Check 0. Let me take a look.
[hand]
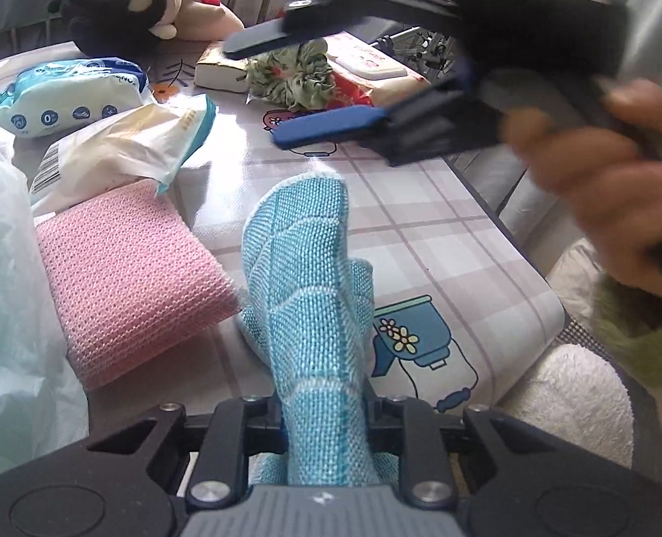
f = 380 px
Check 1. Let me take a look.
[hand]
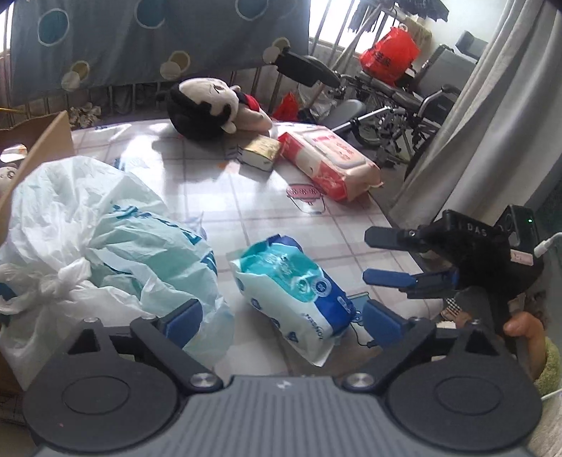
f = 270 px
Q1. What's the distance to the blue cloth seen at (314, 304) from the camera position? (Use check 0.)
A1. 11.0 cm

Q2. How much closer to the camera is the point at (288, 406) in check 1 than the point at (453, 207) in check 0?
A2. 27.4 cm

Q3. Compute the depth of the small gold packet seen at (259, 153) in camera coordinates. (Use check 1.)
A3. 44.9 cm

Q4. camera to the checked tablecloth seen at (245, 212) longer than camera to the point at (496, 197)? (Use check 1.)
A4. No

